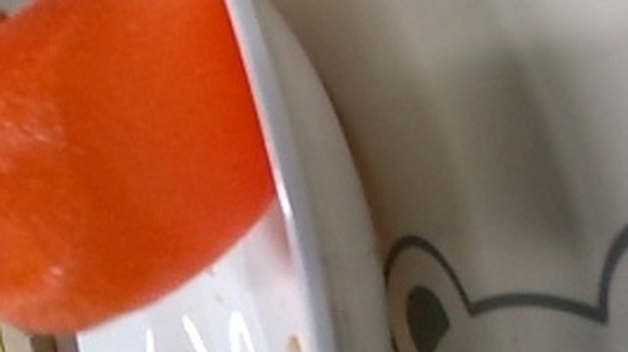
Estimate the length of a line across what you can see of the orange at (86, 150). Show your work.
Real size ~ 5.2 cm
Opposite edges: (2, 23), (176, 285)
Size in the image = sqrt((176 - 2)**2 + (285 - 23)**2) = 315 px
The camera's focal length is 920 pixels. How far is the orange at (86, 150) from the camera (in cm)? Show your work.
Depth = focal length * real size / size in the image = 920 * 5.2 / 315 = 15.2 cm
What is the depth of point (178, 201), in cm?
14.2
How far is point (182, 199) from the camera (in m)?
0.143
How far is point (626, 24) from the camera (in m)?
0.115
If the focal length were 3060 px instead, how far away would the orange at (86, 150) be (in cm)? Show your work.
Depth = focal length * real size / size in the image = 3060 * 5.2 / 315 = 50.5 cm
